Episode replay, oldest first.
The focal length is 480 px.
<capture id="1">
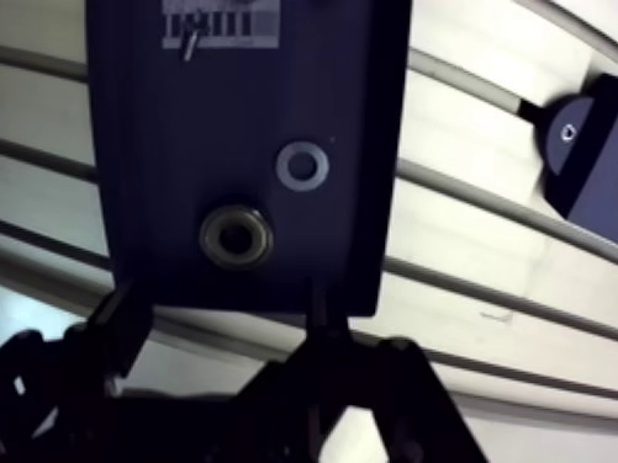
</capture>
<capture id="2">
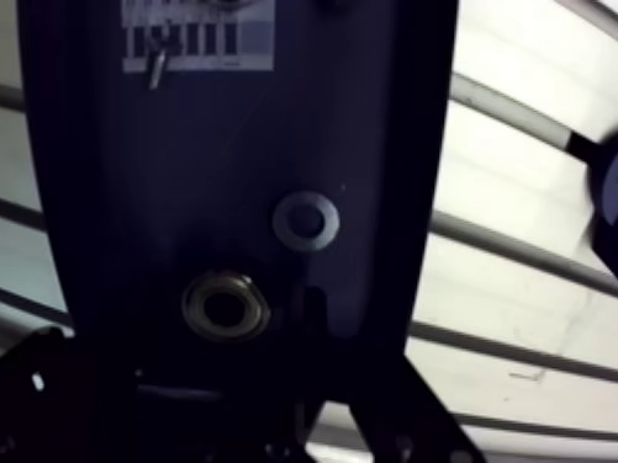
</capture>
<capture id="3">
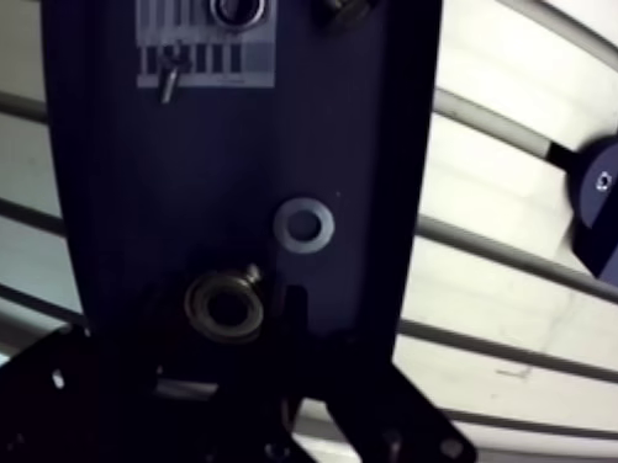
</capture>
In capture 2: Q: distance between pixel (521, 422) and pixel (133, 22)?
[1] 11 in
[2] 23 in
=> 1
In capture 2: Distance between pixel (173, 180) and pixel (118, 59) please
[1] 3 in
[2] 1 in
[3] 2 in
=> 3
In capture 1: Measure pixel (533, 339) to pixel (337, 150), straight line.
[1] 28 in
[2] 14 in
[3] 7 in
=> 3
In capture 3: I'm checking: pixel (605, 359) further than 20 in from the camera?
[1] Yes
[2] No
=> 2
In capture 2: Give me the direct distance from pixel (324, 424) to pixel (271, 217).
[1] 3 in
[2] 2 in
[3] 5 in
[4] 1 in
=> 3
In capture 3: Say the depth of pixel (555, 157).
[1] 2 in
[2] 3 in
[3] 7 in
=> 3
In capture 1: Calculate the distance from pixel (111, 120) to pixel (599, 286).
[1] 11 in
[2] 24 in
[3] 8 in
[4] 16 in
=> 1
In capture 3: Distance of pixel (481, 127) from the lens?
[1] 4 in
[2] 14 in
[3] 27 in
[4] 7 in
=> 4
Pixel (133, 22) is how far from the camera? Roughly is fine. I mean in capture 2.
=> 5 in.
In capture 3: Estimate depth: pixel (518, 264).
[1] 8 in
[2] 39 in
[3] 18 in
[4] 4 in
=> 1
